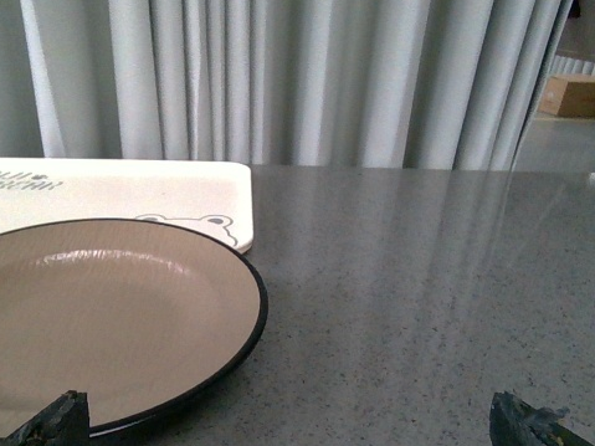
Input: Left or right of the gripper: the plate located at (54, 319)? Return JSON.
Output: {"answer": "left"}
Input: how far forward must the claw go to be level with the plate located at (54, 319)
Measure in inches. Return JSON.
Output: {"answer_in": 7.6}
